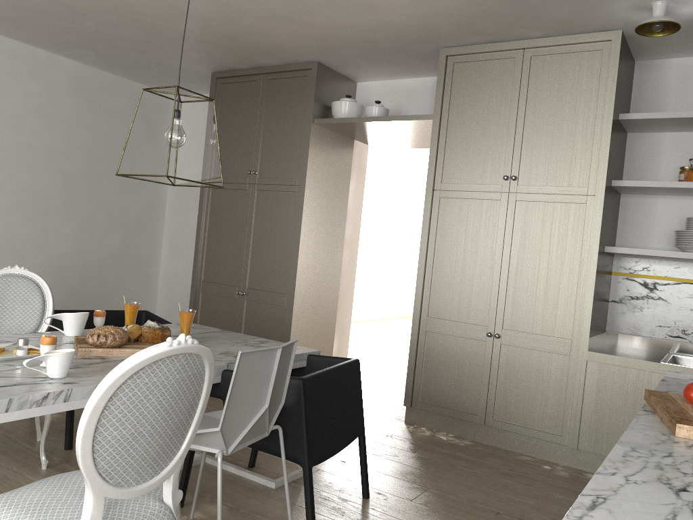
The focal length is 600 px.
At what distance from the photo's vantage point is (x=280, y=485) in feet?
8.63

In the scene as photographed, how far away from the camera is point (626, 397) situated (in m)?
3.12

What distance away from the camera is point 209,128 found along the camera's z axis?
2533 millimetres

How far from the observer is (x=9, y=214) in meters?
4.59

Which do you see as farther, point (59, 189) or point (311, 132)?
point (59, 189)

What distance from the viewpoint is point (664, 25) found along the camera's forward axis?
2.90 m

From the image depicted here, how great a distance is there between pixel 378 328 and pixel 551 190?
17.3 ft

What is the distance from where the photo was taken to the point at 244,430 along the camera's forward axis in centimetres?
185

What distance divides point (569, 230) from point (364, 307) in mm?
6049

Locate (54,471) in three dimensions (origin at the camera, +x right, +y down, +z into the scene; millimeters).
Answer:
(-1239, 897, 2547)

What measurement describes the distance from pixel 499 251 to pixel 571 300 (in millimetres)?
492

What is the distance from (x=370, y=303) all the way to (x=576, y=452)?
20.3ft

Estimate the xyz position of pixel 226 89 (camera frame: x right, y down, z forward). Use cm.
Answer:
(-95, -136, 477)

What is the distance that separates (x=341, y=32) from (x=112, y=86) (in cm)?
256

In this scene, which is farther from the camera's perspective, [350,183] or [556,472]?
[350,183]

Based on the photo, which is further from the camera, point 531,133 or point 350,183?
point 350,183

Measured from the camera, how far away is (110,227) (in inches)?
210

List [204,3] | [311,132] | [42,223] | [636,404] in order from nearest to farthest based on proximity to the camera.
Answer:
[636,404] < [204,3] < [311,132] < [42,223]

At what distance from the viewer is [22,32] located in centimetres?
430

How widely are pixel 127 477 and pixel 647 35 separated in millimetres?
2995

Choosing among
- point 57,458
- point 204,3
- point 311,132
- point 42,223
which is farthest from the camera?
point 42,223

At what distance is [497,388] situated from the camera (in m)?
3.51

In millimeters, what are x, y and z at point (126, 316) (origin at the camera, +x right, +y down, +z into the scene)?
(-927, 238, 2532)
